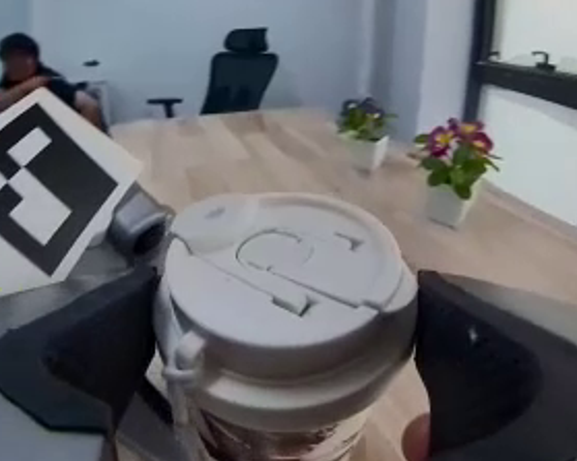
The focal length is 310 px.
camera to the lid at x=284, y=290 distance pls 3.0 inches
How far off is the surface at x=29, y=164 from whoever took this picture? 3.8 inches
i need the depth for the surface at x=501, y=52 45.0 inches
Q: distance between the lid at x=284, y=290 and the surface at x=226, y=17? 106.6 inches
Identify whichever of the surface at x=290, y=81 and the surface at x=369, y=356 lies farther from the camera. The surface at x=290, y=81
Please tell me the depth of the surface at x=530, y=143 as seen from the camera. 41.7 inches
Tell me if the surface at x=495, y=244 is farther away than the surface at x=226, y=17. No
